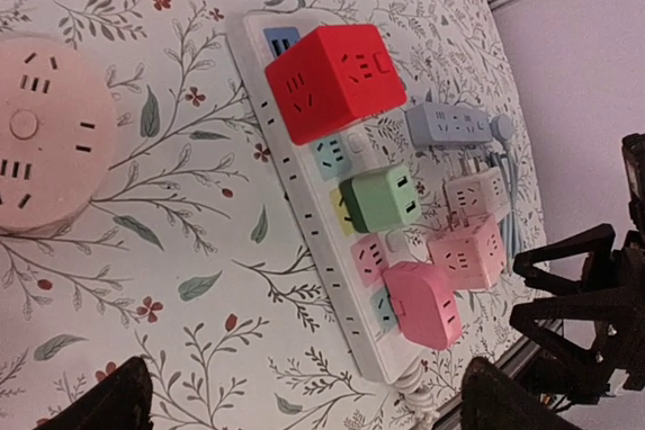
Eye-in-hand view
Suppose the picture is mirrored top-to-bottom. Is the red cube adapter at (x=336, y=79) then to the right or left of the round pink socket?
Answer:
Right.
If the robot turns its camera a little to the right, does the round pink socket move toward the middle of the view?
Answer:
No.
